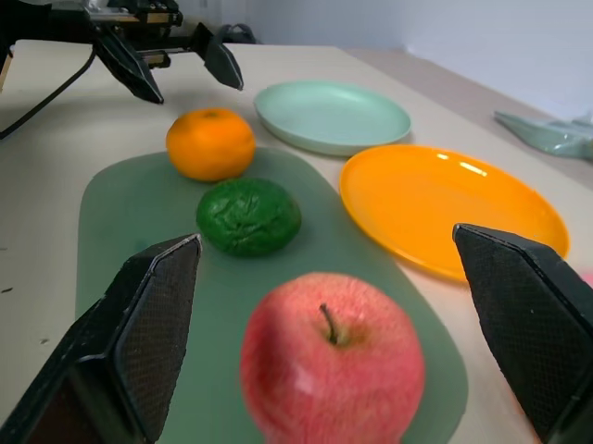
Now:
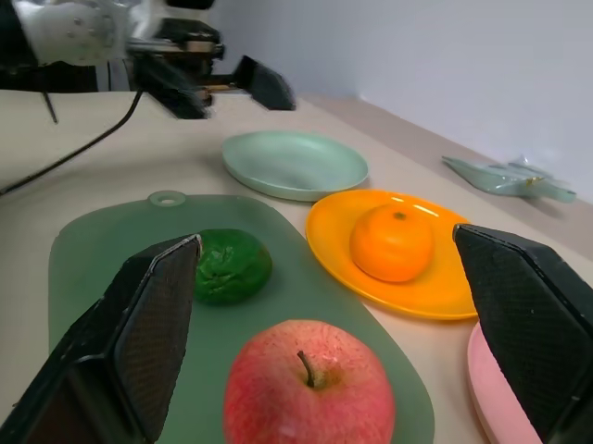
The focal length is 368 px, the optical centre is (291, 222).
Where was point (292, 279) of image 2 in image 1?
[322, 234]
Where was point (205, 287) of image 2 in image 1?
[228, 237]
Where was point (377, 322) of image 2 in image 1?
[411, 283]
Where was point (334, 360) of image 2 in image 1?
[361, 317]
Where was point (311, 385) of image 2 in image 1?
[334, 342]
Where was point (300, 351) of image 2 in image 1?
[323, 305]
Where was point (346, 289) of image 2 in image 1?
[380, 248]
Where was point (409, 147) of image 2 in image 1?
[457, 102]
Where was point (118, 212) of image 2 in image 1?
[146, 160]
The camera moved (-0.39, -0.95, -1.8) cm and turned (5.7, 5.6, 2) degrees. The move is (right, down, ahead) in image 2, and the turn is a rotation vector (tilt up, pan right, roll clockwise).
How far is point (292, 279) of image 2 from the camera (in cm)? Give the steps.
In image 1: (322, 234)
Lens distortion: small
With the camera's turn undone = (322, 234) rotated by (-5.7, -5.6, -2) degrees = (287, 270)
Parallax in y = 270 − 279 = -9 px, too small to triangulate
Estimated depth ≈ 30.4 cm
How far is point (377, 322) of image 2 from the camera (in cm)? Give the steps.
In image 1: (411, 283)
Lens distortion: small
With the camera's turn undone = (411, 283) rotated by (-5.7, -5.6, -2) degrees = (377, 316)
Parallax in y = 316 − 322 = -6 px, too small to triangulate
Estimated depth ≈ 27.6 cm
